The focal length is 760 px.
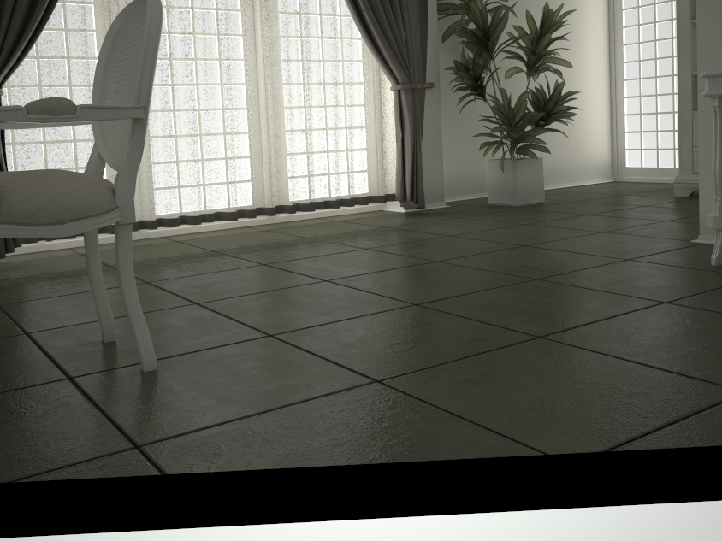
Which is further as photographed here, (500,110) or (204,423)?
(500,110)

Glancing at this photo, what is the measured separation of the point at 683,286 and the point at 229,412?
1.84 meters

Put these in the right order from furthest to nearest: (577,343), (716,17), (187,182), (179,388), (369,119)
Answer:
(369,119) → (187,182) → (716,17) → (577,343) → (179,388)

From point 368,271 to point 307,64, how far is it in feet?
7.04

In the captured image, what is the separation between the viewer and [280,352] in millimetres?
2237

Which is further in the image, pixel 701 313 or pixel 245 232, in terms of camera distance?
pixel 245 232

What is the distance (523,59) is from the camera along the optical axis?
5834 millimetres

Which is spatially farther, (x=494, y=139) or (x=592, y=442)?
(x=494, y=139)

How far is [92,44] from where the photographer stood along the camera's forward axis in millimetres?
4270

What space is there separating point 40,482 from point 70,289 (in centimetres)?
177

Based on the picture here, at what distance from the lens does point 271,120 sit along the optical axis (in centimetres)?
491

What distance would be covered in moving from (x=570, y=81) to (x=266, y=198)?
3563 mm

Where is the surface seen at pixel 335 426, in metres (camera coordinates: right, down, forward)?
(-0.05, 0.33, 1.68)

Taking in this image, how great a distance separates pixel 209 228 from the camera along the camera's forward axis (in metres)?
5.12

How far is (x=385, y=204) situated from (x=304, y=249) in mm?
1890

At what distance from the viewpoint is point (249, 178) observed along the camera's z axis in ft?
16.0

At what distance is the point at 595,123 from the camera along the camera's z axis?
7307 millimetres

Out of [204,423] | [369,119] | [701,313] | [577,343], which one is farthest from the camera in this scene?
[369,119]

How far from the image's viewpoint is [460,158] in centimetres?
639

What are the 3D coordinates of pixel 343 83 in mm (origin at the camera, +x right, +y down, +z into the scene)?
(-123, -1320, 5233)

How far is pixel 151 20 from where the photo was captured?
6.52 ft

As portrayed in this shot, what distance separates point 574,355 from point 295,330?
2.89 feet

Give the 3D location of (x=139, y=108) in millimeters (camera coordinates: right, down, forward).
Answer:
(-593, -432, 1973)
